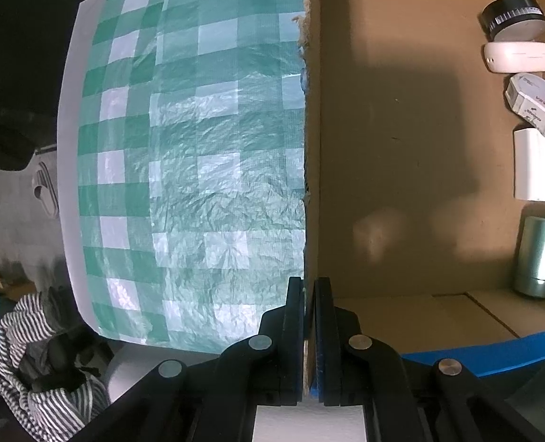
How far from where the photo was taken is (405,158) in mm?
189

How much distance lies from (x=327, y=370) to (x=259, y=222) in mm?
150

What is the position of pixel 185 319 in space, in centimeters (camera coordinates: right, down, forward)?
(-7.7, 8.6, 23.6)

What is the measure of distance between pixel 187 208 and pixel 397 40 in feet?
0.697

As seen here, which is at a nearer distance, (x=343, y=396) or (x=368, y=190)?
(x=343, y=396)

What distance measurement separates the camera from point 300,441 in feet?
1.474

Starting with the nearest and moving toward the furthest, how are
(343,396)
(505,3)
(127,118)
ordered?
(343,396) < (505,3) < (127,118)

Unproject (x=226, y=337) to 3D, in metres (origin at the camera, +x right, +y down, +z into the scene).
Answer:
(-0.041, 0.099, 0.231)

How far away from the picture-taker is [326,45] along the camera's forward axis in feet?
0.613

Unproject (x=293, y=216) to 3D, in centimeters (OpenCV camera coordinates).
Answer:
(1.5, -0.3, 21.0)

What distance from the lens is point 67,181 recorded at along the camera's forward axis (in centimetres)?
24.1

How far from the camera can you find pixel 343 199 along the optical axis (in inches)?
7.87

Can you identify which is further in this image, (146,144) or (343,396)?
(146,144)

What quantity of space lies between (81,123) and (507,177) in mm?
389

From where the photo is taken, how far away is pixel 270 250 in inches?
8.52

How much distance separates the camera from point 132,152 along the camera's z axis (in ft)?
0.738

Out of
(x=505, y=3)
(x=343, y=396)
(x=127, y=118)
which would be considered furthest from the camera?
(x=127, y=118)

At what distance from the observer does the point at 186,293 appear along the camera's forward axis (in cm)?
23.2

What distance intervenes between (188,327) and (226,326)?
37mm

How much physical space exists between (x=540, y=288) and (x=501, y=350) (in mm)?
98

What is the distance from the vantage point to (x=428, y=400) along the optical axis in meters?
0.059

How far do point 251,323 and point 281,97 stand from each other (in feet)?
0.582

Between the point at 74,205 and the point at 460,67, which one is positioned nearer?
the point at 460,67
